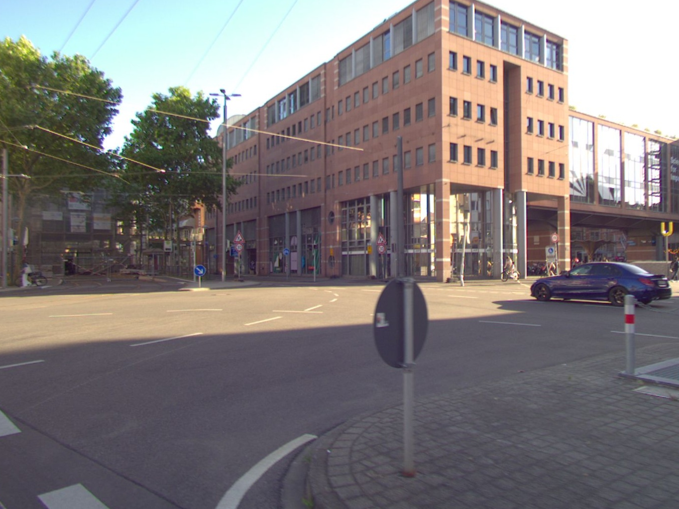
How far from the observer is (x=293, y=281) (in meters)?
54.8

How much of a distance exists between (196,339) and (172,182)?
38.1 metres

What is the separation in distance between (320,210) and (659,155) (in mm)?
45819

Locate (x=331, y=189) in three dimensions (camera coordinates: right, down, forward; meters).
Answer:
(-0.67, -5.91, 47.37)

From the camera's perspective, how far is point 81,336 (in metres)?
17.4

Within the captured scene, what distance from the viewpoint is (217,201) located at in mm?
48532

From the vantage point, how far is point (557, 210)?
162ft

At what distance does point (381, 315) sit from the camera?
62.6 feet

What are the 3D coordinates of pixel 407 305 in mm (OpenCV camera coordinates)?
(3330, 2447, 24190)

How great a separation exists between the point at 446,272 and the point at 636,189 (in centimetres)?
3852

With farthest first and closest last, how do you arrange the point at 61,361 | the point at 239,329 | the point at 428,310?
the point at 428,310 → the point at 239,329 → the point at 61,361

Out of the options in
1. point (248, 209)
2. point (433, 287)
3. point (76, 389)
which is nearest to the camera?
point (76, 389)

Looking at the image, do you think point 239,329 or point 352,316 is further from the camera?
point 352,316

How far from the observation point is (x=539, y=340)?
12.1 m

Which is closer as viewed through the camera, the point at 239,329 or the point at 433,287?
the point at 239,329

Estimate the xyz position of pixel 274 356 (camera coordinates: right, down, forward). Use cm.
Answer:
(-139, 217, 1108)

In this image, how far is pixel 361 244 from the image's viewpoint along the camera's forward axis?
43050 millimetres

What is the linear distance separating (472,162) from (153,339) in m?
27.1

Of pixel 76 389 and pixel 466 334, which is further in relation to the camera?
pixel 466 334

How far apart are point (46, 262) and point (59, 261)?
1286 mm

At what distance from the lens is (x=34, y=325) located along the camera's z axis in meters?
23.2

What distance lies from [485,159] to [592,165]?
945 inches

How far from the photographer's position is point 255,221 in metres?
62.9
